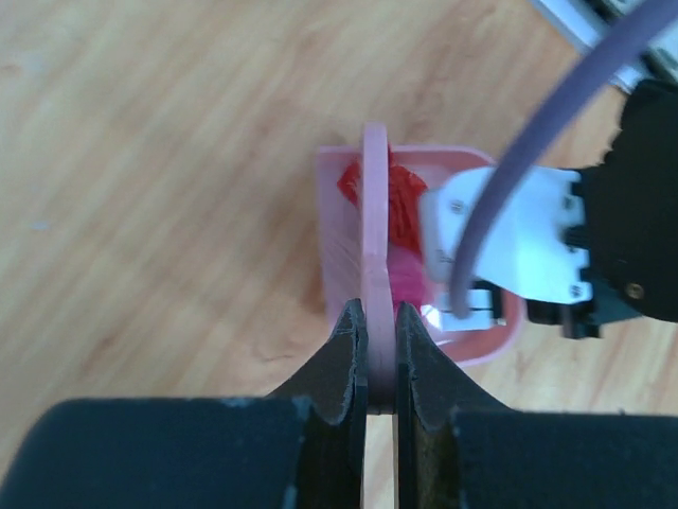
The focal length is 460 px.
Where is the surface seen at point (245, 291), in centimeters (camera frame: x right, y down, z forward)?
(-5.3, 2.1, 26.9)

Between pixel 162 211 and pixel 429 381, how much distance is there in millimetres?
214

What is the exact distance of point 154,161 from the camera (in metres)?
0.260

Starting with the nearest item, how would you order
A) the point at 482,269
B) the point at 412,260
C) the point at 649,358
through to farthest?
the point at 482,269, the point at 412,260, the point at 649,358

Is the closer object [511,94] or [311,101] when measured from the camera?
[311,101]

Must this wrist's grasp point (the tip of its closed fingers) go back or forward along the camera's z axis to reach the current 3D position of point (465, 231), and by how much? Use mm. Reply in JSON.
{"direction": "back", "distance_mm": 21}

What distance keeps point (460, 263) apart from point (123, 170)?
198 mm

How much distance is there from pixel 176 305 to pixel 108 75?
0.128 metres

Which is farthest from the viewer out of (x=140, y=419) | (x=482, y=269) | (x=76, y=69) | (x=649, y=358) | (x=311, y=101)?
(x=649, y=358)

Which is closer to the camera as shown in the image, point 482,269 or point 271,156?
point 482,269

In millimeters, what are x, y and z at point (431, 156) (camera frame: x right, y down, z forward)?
(60, -63, 289)

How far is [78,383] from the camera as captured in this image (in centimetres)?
24.3

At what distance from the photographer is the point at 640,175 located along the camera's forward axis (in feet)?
0.372

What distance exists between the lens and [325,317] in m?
0.282

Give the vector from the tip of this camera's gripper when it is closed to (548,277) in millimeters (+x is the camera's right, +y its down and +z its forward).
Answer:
(73, -9, 35)

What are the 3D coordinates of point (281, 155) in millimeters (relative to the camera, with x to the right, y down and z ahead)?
(-34, -59, 281)

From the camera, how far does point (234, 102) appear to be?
0.275m

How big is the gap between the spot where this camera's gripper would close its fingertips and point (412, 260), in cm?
6.9

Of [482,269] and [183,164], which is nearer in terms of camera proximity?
[482,269]

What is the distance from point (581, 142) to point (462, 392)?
347mm

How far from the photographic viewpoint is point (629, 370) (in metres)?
0.353

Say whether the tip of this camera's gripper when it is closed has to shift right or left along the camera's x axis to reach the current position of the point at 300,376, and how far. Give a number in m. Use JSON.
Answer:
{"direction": "left", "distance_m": 0.022}

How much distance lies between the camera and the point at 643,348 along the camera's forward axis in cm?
36.0

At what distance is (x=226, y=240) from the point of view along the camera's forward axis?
0.881 feet

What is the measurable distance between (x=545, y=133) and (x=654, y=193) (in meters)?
0.039

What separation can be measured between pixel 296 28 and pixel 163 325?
194 mm

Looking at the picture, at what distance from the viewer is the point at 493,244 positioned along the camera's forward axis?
176mm
